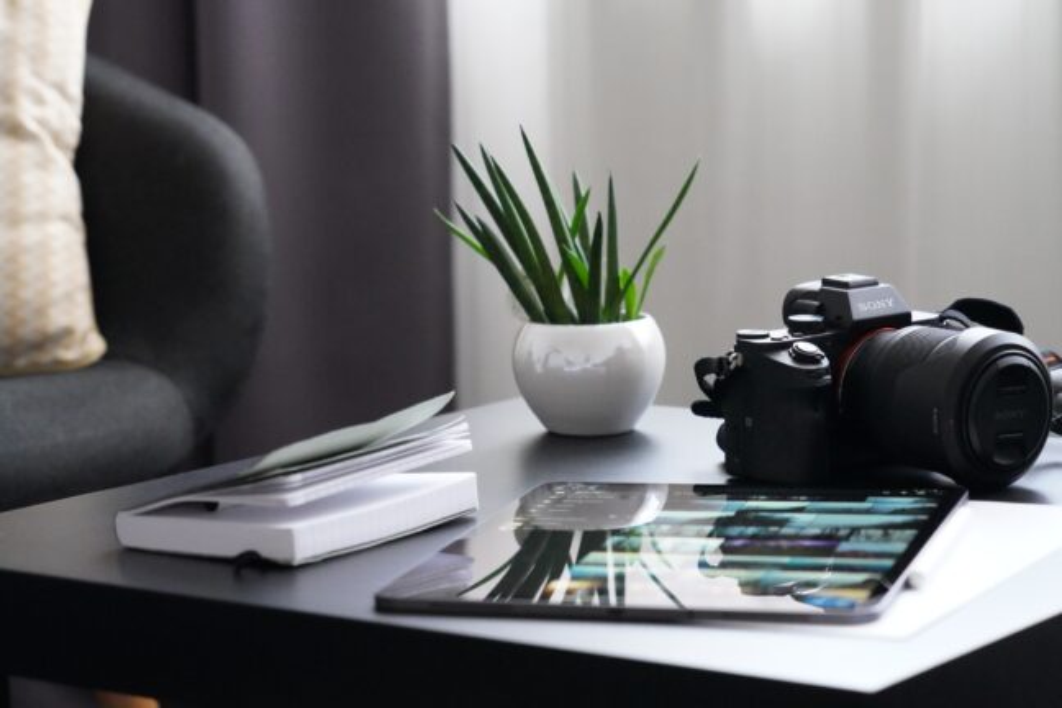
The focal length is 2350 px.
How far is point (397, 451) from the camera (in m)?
1.081
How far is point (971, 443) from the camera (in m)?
1.163
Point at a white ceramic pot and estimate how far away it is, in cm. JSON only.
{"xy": [589, 374], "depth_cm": 133.7}
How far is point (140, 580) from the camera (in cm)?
102.7
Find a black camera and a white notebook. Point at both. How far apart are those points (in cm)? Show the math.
Black camera: pixel (879, 387), depth ≈ 119.8 cm
White notebook: pixel (305, 521), depth ≈ 104.3 cm
Difference in the image plane ≈ 28.3 cm
Depth difference = 119.8 - 104.3 = 15.5 cm
Straight-line distance = sqrt(difference in the image plane^2 + depth difference^2) = sqrt(28.3^2 + 15.5^2) = 32.3 cm
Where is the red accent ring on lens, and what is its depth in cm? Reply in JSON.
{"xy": [851, 354], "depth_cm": 123.2}
